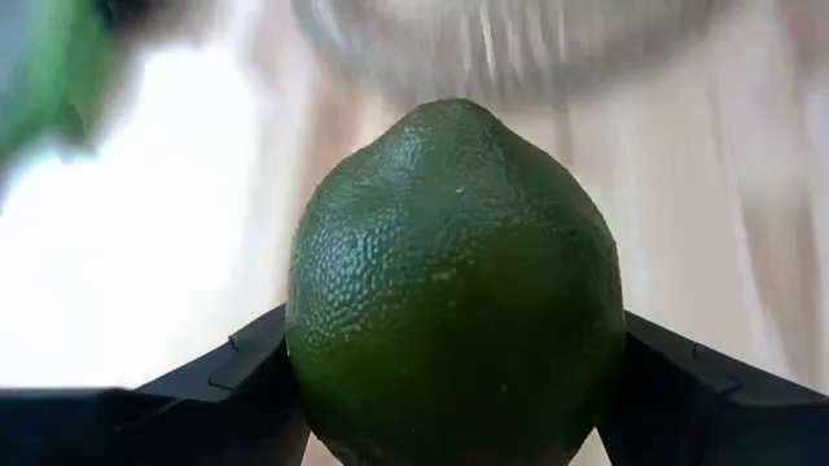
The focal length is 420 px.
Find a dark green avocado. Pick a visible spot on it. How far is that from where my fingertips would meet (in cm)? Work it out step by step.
Where the fingertips would meet: pixel (456, 309), depth ≈ 11.0 cm
Dark green avocado: pixel (456, 285), depth ≈ 6.2 cm
Forward = object depth − fingertip depth = 6.2 − 11.0 = -4.8 cm
Right of the fingertips ≈ -0.4 cm
Down from the fingertips ≈ -1.2 cm
Distance = √(forward² + right² + down²) = √((-4.8)² + (-0.4)² + (-1.2)²) = 5.0 cm
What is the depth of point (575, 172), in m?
0.24
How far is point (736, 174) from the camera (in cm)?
22.2
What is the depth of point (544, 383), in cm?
6.5
